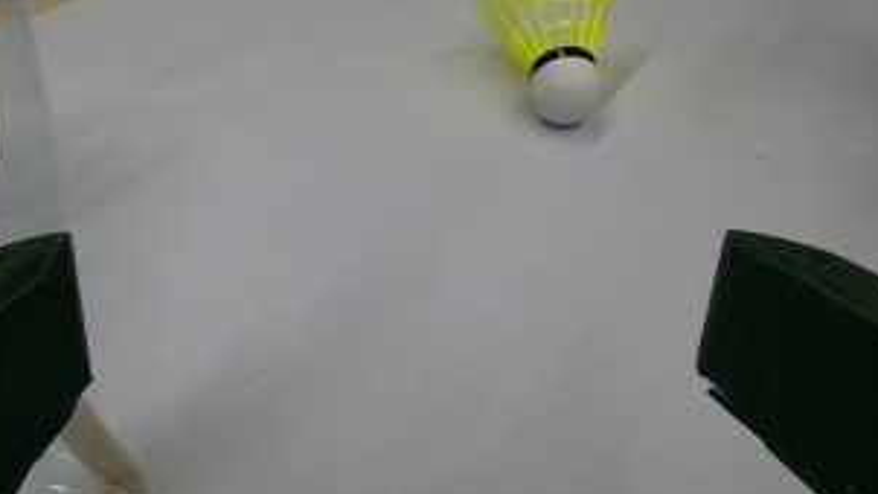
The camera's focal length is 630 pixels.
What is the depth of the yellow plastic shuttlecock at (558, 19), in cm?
28.2
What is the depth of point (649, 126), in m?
0.256
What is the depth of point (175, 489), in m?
0.149
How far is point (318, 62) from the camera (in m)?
0.310
